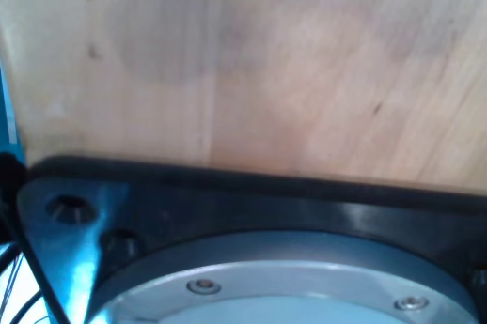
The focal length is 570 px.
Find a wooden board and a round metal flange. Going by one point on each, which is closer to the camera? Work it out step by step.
Wooden board: pixel (353, 32), depth ~ 10.7 cm
Round metal flange: pixel (260, 282), depth ~ 14.1 cm
Depths: 10.7 < 14.1
Answer: wooden board
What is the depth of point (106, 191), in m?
0.132
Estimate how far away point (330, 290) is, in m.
0.144
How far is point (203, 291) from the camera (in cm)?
14.5
